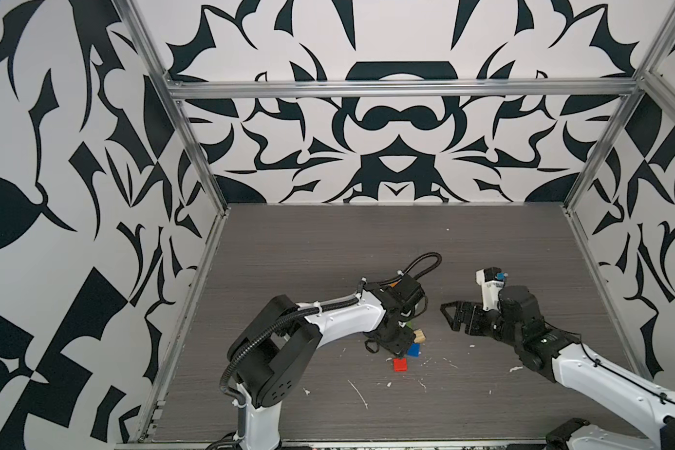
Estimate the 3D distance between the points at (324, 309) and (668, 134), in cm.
89.1
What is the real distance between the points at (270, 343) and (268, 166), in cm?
77.5
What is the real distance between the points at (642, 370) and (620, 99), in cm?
70.9
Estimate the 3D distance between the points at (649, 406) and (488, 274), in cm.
36.4
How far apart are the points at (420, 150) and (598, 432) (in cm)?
82.4
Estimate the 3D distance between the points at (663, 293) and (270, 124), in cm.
110.3
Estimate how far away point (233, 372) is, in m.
0.44
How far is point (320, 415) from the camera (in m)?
0.83
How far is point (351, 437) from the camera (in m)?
0.79
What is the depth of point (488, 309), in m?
0.78
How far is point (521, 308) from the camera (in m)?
0.65
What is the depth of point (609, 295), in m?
1.07
